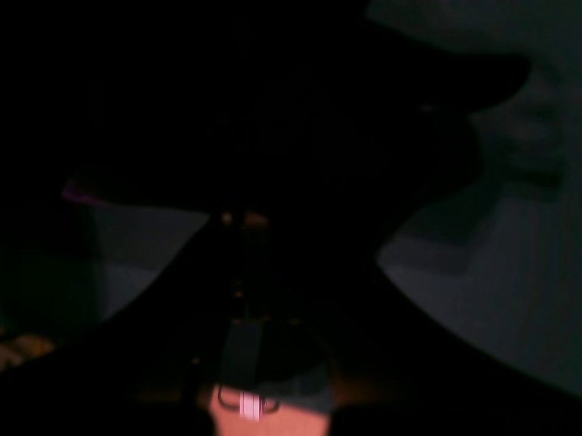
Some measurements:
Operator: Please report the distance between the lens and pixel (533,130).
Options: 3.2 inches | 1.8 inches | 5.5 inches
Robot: 5.5 inches
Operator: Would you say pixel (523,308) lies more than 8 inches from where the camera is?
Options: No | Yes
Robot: No
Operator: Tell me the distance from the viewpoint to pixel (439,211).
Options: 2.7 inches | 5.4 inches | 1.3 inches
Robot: 5.4 inches
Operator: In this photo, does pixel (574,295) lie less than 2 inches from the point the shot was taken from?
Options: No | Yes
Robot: No
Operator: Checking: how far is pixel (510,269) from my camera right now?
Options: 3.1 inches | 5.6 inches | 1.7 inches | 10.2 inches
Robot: 5.6 inches
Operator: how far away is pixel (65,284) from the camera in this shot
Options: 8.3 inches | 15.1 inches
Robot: 8.3 inches
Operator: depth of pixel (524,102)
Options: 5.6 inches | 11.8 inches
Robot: 5.6 inches
